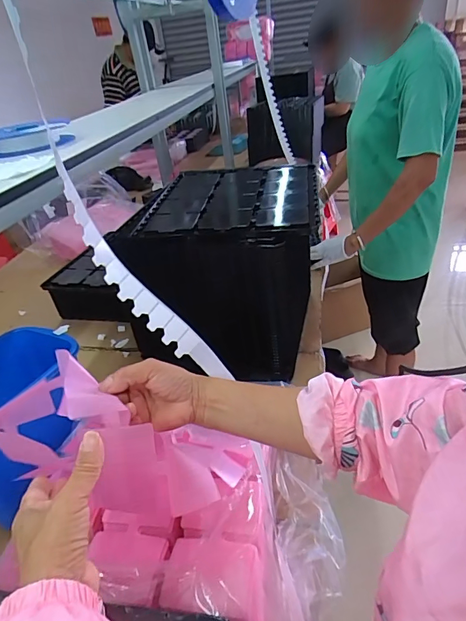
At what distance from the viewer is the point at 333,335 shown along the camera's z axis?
2.09 metres

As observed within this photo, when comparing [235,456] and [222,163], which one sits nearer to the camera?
[235,456]

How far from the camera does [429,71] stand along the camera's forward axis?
98.1 centimetres

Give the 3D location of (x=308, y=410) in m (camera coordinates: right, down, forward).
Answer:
(0.070, 0.092, 0.373)

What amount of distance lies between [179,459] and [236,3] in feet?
3.90

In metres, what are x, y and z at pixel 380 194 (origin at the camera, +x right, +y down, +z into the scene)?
(0.454, -0.357, 1.251)

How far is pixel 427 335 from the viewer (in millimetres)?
2362

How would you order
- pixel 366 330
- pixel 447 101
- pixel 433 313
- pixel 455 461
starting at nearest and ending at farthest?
pixel 455 461 < pixel 447 101 < pixel 366 330 < pixel 433 313

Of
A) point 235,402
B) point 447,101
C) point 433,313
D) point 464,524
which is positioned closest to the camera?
point 464,524

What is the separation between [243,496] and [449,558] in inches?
11.95

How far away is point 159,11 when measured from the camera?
1715 millimetres

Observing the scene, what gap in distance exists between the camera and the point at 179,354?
0.41m

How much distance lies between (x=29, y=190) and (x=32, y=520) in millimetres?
519

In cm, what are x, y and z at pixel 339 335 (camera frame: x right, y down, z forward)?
(55.1, 12.8, 209.7)

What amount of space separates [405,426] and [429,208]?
1.05 metres

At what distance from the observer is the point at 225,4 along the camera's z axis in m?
1.07

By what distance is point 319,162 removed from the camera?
2.21 meters

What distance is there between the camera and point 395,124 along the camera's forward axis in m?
1.08

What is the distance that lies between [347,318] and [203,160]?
4.455 ft

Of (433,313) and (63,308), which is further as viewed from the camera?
(433,313)

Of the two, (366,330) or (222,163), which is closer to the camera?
(366,330)

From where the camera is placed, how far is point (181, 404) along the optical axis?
415mm

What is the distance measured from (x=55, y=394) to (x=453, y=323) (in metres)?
2.42
